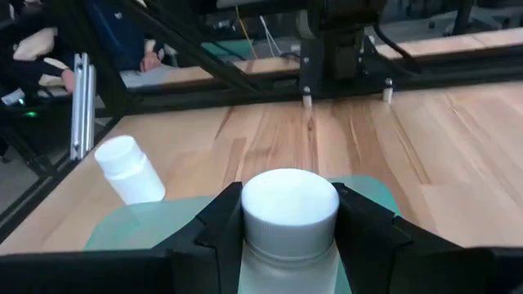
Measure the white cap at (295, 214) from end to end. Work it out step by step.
Physical size ≈ 2.9 cm
Edge pixels: (244, 214), (336, 214)
Size in the image = 336 - 244 = 92 px
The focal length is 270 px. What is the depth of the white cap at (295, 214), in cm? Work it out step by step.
Distance from the camera = focal length * physical size / size in the image = 270 * 2.9 / 92 = 8.5 cm
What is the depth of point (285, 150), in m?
0.307
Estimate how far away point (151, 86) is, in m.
0.471
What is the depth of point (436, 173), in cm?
24.5
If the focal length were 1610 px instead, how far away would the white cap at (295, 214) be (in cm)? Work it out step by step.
Distance from the camera = focal length * physical size / size in the image = 1610 * 2.9 / 92 = 50.8 cm
